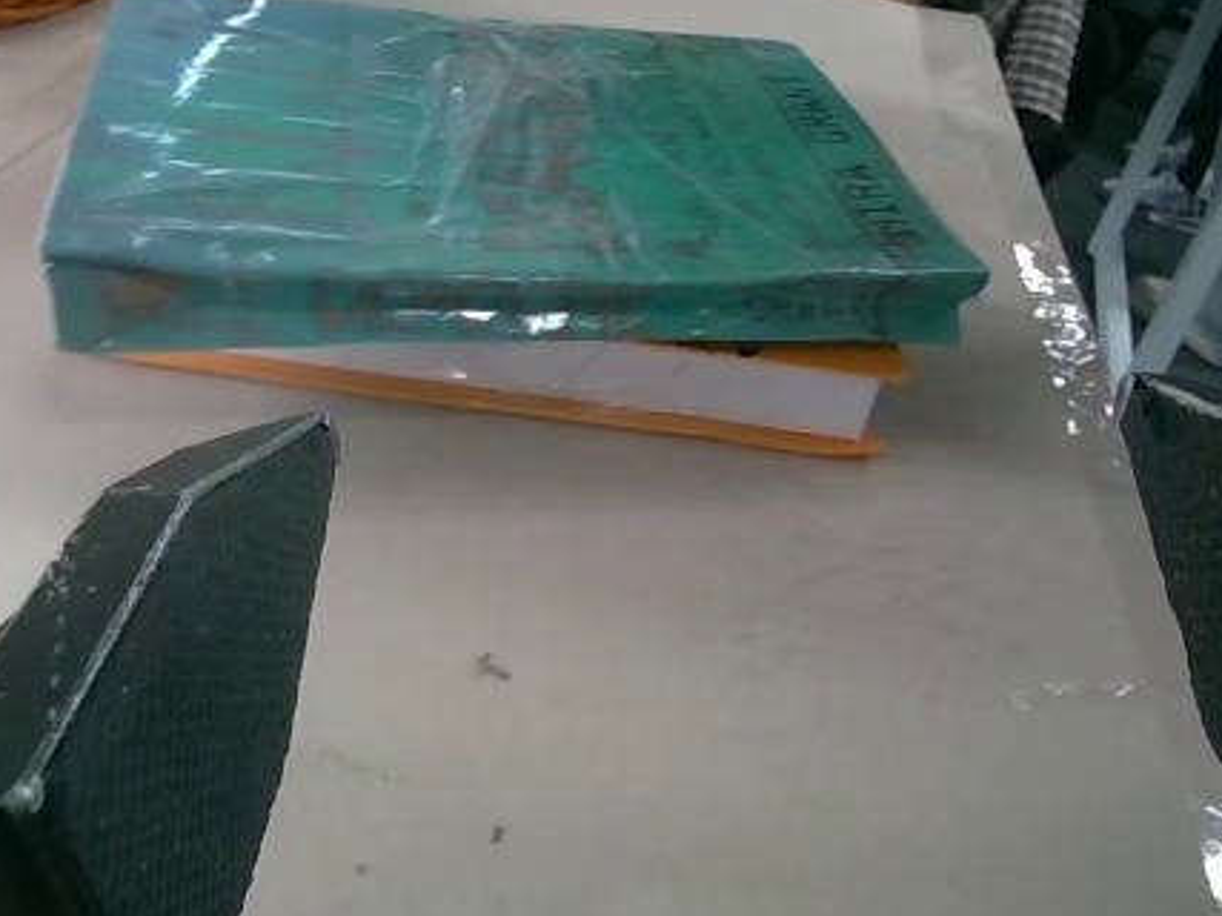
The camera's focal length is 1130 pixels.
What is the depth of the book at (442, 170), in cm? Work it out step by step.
Actual span ≈ 22.5 cm
Edges: (64, 170), (900, 170)
Apparent span = 900 − 64 = 836 px
Distance = focal length × actual span ÷ apparent span = 1130 × 22.5 ÷ 836 = 30.4 cm
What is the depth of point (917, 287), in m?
0.280
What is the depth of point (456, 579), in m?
0.229
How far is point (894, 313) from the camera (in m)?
0.281
